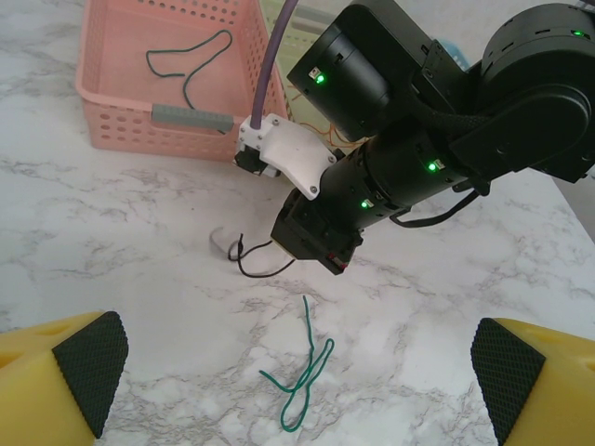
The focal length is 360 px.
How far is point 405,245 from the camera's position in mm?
494

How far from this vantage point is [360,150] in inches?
9.88

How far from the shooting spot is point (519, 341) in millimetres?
77

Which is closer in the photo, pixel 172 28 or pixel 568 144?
pixel 568 144

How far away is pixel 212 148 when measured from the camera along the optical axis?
0.418 m

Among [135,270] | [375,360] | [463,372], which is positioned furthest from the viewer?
[463,372]

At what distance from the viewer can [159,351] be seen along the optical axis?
1.033 ft

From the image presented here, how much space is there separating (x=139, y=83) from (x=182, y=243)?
0.233 meters

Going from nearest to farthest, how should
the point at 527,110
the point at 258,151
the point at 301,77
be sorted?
the point at 527,110, the point at 301,77, the point at 258,151

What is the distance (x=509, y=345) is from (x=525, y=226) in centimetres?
65.5

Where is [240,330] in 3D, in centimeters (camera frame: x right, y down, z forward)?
(-5.4, 10.5, 35.1)

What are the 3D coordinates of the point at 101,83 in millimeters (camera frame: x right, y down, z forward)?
(-236, -169, 436)

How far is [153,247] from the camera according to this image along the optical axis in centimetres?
36.1

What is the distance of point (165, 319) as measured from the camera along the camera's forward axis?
330mm

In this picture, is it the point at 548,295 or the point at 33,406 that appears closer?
the point at 33,406

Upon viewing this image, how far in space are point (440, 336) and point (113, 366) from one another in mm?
422

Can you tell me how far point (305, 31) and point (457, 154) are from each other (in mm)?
483

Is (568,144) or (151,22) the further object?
(151,22)

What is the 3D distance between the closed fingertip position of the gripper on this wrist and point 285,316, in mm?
289

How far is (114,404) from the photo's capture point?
28.4 centimetres

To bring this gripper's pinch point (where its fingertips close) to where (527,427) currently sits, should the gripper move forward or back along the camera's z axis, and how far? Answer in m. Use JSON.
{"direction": "back", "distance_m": 0.020}

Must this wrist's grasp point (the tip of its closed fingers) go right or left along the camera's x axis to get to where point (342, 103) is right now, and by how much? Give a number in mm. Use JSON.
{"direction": "right", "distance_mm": 26}

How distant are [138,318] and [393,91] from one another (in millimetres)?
279

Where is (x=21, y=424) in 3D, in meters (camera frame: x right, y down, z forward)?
(-0.048, 0.036, 0.063)

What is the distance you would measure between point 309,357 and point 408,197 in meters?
0.206

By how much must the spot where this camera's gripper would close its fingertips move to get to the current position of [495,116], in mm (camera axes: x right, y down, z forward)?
(95, -80, 77)

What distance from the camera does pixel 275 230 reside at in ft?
1.039
